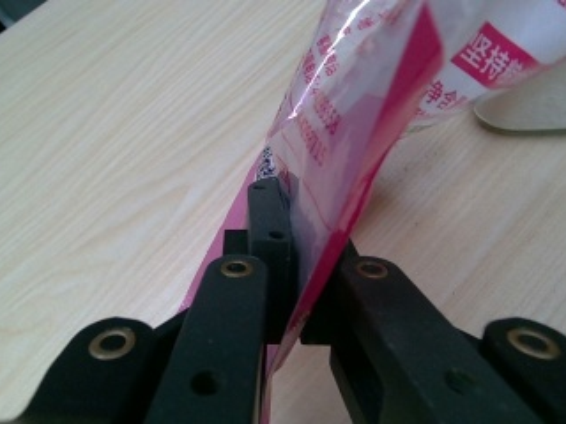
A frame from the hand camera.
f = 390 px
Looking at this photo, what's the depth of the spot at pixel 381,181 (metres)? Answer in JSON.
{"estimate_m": 0.180}
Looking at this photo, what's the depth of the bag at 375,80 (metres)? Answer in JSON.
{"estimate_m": 0.064}
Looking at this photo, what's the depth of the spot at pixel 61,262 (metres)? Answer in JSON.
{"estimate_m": 0.198}
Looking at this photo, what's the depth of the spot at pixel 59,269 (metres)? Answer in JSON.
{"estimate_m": 0.196}
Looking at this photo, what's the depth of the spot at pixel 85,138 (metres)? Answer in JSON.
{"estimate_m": 0.251}
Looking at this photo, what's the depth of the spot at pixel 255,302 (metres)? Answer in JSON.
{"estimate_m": 0.066}
